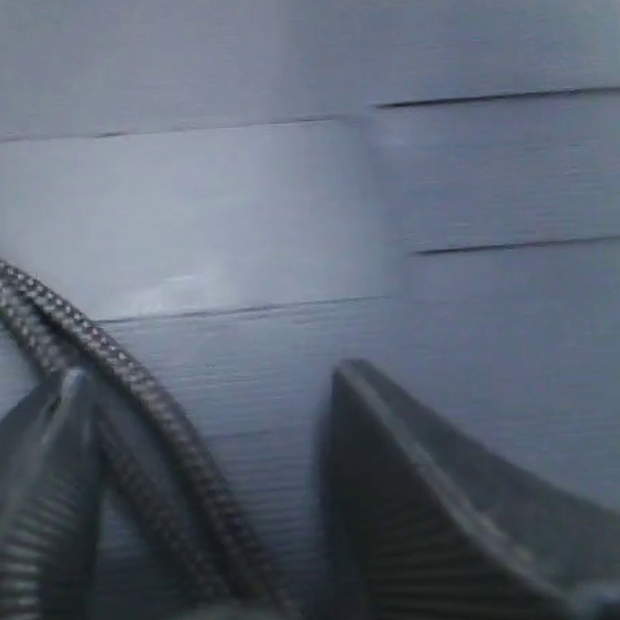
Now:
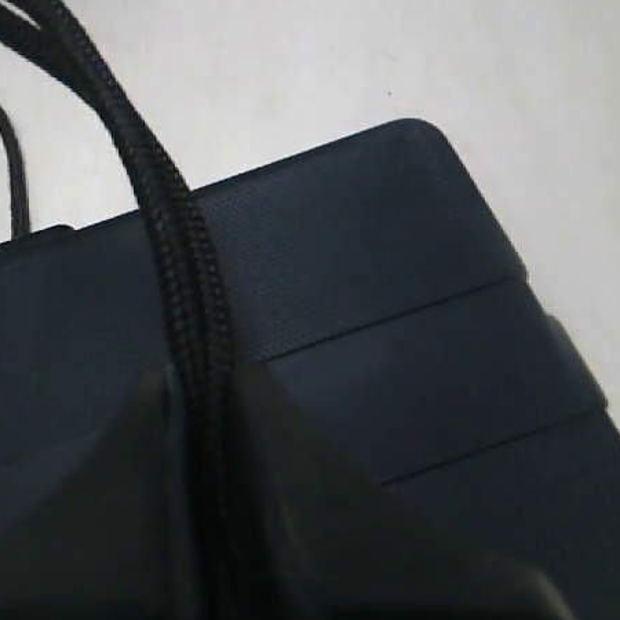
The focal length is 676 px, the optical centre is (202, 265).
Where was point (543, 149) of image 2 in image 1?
out of view
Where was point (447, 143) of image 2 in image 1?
out of view
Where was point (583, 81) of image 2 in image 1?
out of view
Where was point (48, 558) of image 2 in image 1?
on the gripper
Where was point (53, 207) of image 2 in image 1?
out of view
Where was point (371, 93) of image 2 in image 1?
out of view
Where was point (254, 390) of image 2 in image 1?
on the gripper
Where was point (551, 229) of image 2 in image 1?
out of view
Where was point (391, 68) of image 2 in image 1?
out of view
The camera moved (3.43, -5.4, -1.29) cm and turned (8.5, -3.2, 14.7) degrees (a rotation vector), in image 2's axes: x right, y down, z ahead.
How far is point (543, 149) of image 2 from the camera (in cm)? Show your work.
In image 1: out of view, so can't triangulate
Estimated depth ≈ 26.9 cm
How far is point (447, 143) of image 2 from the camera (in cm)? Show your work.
In image 1: out of view, so can't triangulate
Estimated depth ≈ 20.9 cm
